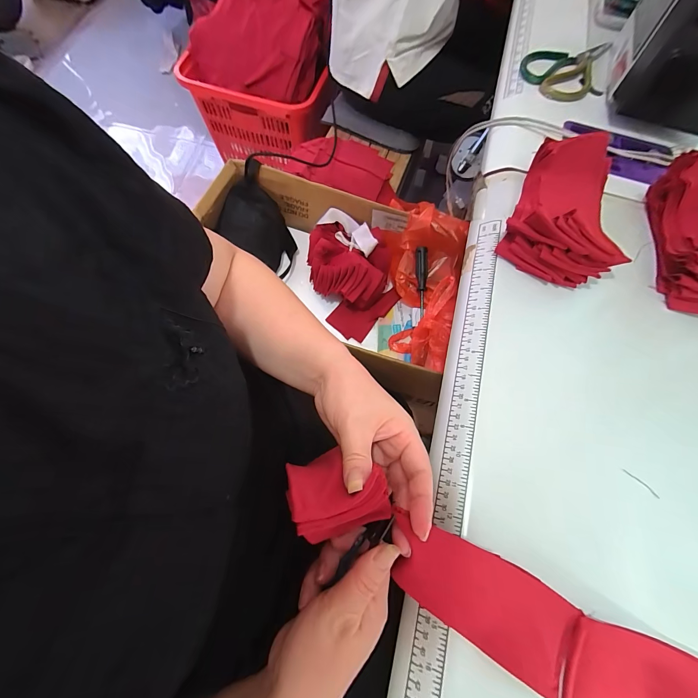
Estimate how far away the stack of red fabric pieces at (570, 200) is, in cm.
35.1
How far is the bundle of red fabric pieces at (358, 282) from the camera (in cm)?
66.6
